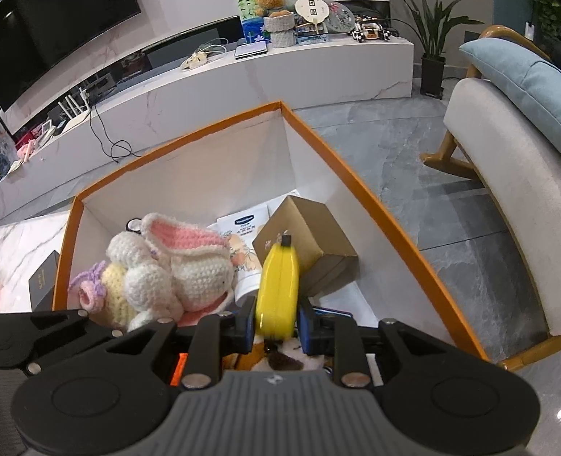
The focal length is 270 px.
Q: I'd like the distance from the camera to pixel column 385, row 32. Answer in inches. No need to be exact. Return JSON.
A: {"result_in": 37}
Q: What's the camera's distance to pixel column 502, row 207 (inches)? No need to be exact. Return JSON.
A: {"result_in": 16}
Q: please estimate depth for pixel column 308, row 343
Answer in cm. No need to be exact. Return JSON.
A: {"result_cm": 9}
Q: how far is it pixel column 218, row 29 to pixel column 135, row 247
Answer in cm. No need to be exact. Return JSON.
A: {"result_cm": 141}
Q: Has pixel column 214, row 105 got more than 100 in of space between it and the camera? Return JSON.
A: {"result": false}
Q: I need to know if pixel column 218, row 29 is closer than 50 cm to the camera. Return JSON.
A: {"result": false}
